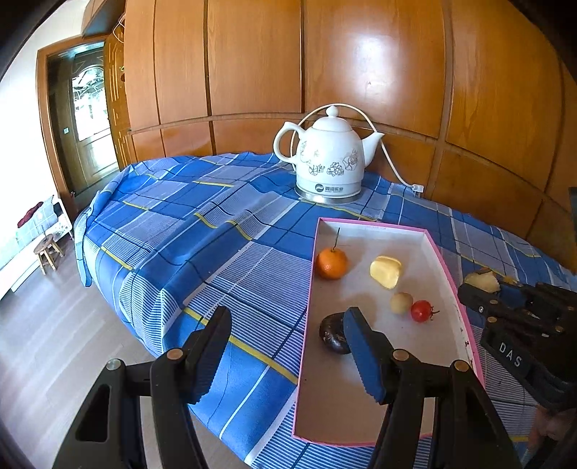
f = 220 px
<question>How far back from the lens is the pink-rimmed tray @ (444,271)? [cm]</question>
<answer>About 25.0 cm.</answer>
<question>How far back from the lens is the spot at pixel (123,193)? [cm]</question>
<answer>About 57.1 cm.</answer>
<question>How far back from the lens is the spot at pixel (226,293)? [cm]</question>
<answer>About 26.4 cm.</answer>
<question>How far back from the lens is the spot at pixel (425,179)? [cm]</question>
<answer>About 49.1 cm.</answer>
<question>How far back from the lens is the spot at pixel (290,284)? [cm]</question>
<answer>About 27.8 cm.</answer>
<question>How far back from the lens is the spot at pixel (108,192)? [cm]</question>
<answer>About 53.1 cm.</answer>
